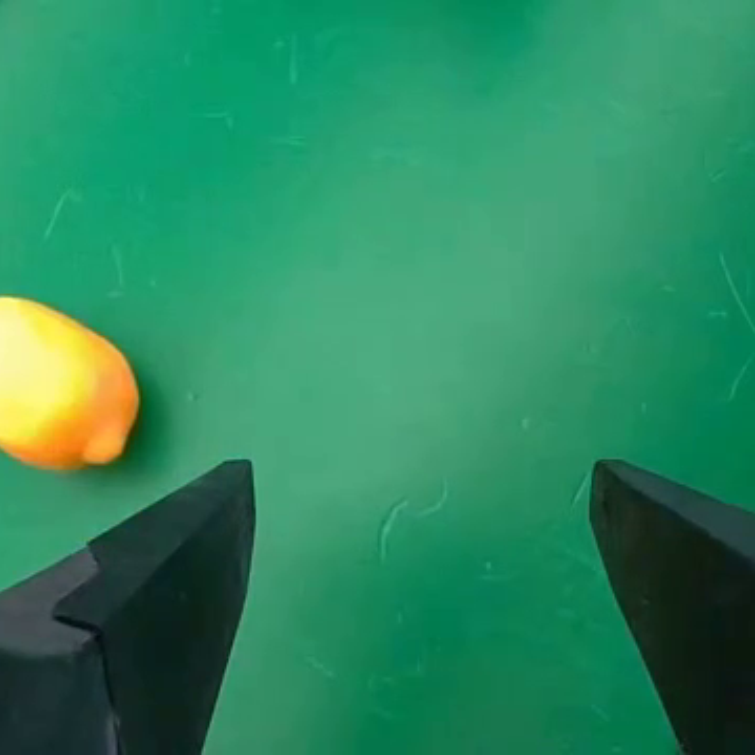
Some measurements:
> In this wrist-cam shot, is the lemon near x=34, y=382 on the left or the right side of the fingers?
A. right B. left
B.
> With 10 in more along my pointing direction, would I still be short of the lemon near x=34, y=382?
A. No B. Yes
A.
